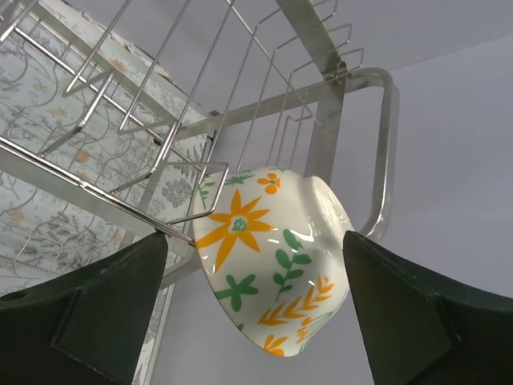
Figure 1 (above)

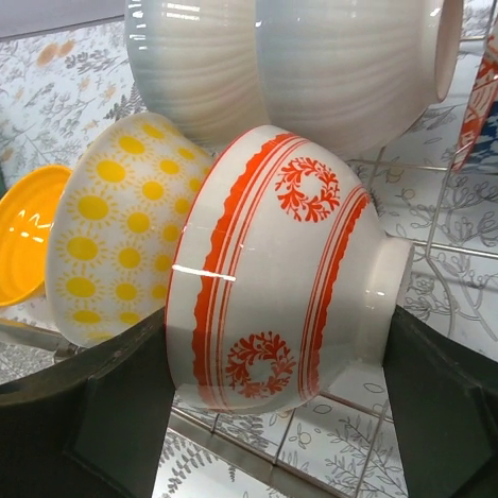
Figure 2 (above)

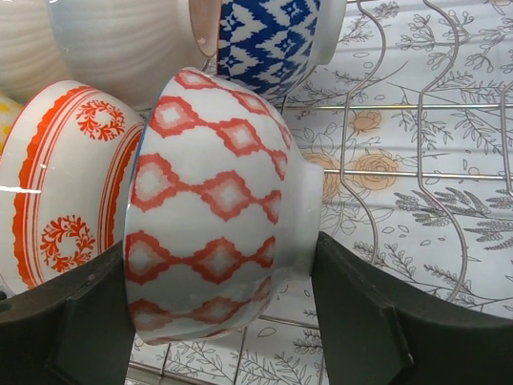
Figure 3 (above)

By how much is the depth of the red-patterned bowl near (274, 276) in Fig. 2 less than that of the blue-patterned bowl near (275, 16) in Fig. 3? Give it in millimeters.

48 millimeters

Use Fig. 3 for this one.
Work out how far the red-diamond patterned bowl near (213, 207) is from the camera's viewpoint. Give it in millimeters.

113 millimeters

